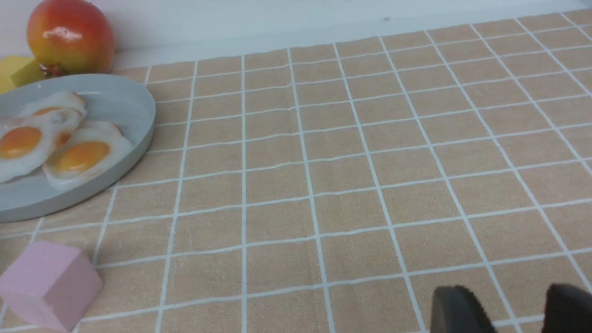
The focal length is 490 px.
Find the distance between the pink cube seen at (48, 285) and the camera. Answer in m. 0.263 metres
the pink cube seen at (48, 285), width
Answer in m. 0.048 metres
Give me the range from the camera to the grey-blue plate seen at (118, 102). Answer in m. 0.451 metres
